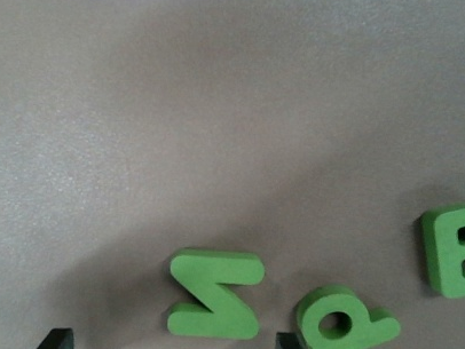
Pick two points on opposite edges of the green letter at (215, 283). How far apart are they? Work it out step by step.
True span ≈ 3.0 cm
Edges: (212, 337), (218, 252)
Span in pixels = √((218 − 212)² + (337 − 252)²) = 85 px
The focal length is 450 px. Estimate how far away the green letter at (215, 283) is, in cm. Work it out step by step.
Depth = focal length × true span ÷ span in pixels = 450 × 3.0 ÷ 85 = 15.9 cm
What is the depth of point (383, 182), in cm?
15.3
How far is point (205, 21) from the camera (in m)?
0.14
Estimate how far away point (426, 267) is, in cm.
15.9
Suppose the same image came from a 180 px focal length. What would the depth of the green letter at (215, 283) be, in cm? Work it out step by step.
Depth = focal length × true span ÷ span in pixels = 180 × 3.0 ÷ 85 = 6.4 cm
